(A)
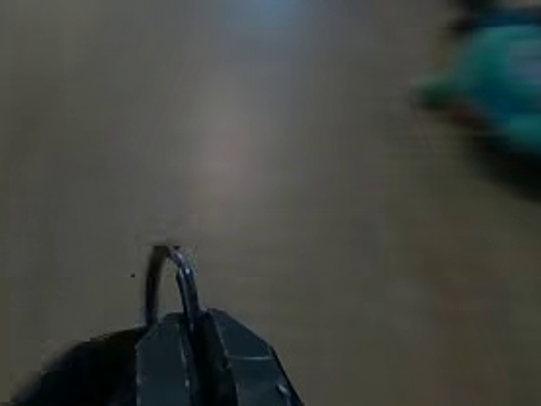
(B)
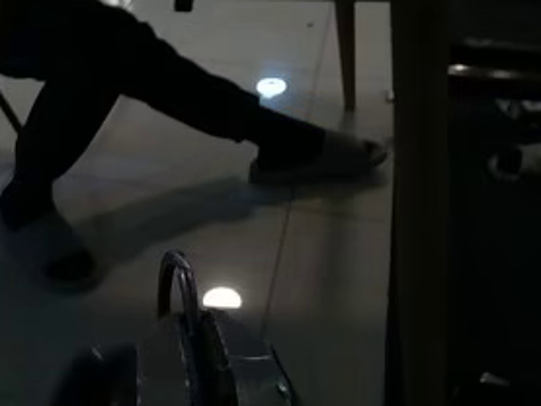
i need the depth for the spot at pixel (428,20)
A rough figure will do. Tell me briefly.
I'd estimate 701 mm.
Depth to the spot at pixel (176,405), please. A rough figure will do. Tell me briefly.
The camera is 82 mm from the spot at pixel (176,405).
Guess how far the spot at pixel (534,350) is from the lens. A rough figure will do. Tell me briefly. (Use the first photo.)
258 mm.
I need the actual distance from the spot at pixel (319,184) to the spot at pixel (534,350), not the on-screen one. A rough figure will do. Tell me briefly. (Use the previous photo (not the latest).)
Best guess: 106 mm.
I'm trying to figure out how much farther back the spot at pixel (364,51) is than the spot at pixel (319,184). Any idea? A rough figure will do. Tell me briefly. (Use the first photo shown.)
About 99 mm.
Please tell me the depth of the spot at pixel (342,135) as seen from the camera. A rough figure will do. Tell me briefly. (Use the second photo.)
Its depth is about 1500 mm.
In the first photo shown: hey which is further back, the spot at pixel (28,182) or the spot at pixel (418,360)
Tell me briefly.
the spot at pixel (28,182)
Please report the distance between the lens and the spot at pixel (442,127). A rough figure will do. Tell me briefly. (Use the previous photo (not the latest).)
The camera is 363 mm from the spot at pixel (442,127).
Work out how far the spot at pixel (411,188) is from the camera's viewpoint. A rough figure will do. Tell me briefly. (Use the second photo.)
Depth: 769 mm.
